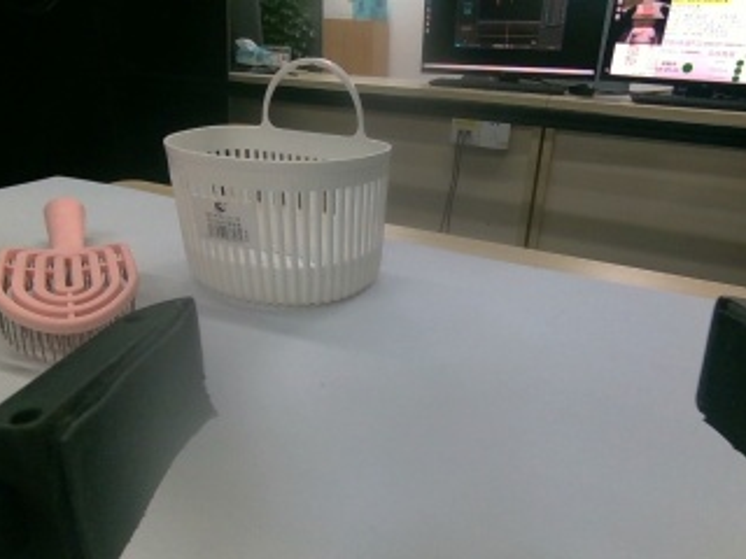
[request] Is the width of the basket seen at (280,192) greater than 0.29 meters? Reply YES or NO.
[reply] NO
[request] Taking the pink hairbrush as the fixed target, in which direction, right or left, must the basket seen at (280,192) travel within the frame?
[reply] Left
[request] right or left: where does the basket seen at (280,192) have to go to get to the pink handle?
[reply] Left
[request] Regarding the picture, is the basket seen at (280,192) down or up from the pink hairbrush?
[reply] Up
